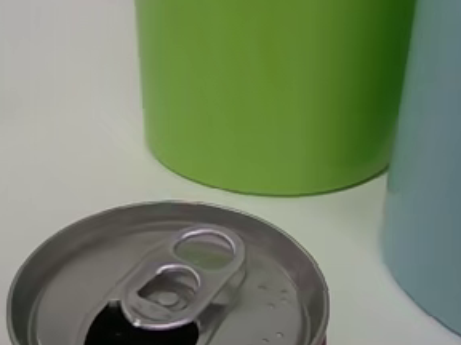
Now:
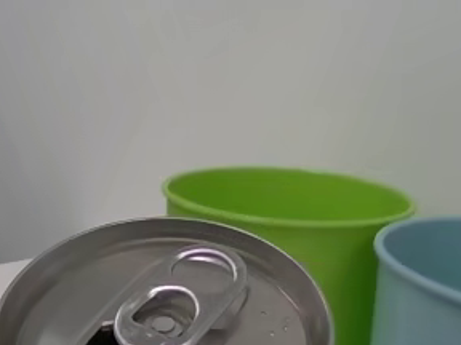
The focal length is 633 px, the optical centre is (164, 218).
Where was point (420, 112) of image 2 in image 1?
out of view
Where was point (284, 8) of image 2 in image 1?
out of view
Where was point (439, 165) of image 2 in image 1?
out of view
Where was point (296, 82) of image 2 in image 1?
out of view
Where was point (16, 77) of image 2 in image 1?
out of view
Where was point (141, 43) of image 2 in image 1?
out of view
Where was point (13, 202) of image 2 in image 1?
out of view
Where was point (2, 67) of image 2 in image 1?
out of view
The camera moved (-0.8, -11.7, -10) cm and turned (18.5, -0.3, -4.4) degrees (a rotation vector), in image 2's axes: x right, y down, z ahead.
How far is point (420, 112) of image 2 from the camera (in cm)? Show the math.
Same point in image 1: out of view, so can't triangulate
Depth ~ 49.9 cm
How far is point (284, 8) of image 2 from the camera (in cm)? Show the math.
Same point in image 1: out of view, so can't triangulate
Depth ~ 59.5 cm
